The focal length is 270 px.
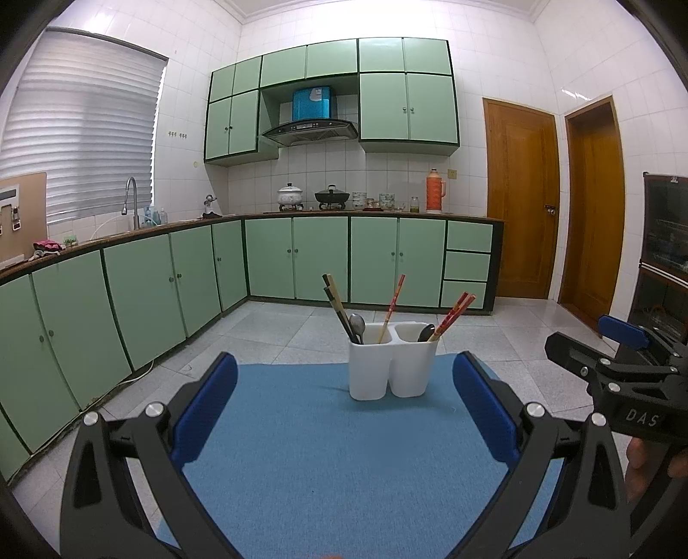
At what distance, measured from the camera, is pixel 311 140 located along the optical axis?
2.360 metres

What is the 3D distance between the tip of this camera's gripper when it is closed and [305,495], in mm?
268

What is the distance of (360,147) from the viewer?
2.329 meters

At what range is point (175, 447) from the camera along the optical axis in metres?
0.061

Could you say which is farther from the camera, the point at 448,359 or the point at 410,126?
the point at 410,126

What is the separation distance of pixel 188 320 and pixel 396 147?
6.915 ft

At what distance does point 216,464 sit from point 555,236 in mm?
3188

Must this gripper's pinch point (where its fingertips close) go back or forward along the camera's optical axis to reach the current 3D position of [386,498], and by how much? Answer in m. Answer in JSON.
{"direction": "forward", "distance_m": 0.116}

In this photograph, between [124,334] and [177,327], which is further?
[177,327]

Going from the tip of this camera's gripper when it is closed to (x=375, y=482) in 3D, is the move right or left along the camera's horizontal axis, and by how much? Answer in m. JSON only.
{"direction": "right", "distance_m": 0.039}

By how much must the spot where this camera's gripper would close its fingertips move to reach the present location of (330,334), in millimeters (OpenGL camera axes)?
(-103, -314, -1642)

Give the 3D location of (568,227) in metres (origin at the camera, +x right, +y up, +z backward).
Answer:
(2.350, 0.582, -2.015)

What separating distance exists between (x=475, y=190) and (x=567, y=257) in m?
1.290

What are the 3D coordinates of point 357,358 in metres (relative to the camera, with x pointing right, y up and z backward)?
(0.019, -0.120, -0.411)

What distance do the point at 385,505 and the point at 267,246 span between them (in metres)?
2.172

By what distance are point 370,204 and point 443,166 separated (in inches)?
34.70

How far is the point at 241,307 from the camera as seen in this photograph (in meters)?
2.215

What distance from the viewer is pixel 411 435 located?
0.354m

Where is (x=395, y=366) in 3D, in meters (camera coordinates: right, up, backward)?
(0.084, -0.140, -0.426)

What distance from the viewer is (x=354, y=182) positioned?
7.987 feet

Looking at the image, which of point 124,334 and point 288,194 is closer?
point 124,334

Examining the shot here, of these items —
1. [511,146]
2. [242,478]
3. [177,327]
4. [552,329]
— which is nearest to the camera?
[242,478]

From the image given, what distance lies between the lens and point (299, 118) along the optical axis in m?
2.048

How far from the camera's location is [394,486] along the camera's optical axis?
0.264 m

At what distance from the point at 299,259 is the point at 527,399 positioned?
1916mm

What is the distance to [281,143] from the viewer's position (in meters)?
2.374

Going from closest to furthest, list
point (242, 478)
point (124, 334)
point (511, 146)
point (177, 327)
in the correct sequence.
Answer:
point (242, 478), point (124, 334), point (177, 327), point (511, 146)
